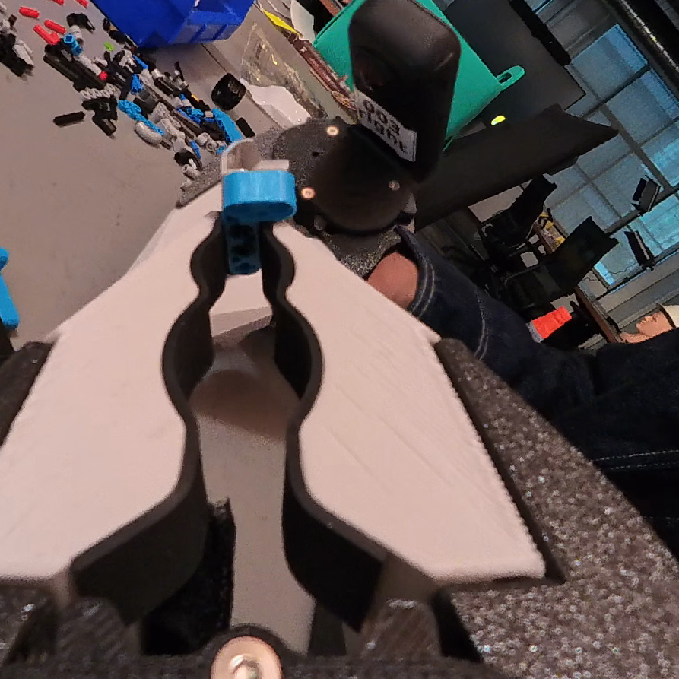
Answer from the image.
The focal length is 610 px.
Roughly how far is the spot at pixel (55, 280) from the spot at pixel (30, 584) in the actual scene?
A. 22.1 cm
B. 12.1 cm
A.

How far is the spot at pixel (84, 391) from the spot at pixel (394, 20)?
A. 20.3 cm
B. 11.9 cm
A.

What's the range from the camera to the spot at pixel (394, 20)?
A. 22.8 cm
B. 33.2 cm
A.

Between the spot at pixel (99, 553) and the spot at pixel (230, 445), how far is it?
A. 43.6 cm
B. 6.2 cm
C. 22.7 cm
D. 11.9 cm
C.

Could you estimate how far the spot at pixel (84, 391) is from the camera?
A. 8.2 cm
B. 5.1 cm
A.

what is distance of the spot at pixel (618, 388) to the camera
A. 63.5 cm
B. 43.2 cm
B.

